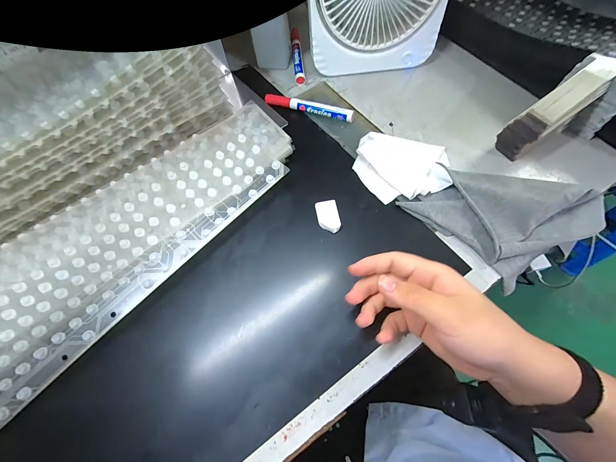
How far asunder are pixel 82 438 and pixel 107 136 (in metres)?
0.330

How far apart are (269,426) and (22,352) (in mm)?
254

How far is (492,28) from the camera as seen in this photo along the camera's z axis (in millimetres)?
404

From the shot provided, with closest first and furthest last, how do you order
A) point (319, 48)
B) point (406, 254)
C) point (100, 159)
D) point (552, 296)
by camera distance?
point (406, 254), point (100, 159), point (319, 48), point (552, 296)

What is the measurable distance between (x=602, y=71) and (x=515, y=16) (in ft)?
0.547

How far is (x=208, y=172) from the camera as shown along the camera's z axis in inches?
13.60

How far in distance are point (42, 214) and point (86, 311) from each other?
0.159 meters

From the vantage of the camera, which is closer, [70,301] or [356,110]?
[70,301]

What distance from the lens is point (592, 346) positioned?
3.591 feet

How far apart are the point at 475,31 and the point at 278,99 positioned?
330 millimetres

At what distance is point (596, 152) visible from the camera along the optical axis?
366 mm

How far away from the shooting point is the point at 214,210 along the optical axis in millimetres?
321

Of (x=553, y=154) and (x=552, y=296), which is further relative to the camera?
(x=552, y=296)

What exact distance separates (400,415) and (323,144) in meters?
0.423

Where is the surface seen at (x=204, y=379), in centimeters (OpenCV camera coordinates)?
(-10.6, 15.1, 27.6)

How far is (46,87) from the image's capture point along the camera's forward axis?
29.4cm

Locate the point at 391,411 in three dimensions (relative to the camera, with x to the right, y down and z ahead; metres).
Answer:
(0.129, 0.279, 0.420)

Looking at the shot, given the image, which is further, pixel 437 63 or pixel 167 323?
pixel 437 63

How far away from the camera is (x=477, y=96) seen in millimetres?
431

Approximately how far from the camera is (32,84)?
300mm

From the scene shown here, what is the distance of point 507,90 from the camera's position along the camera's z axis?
429mm

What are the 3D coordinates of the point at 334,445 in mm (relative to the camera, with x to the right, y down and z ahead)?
(39, 316, 401)

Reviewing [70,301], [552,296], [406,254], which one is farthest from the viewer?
[552,296]
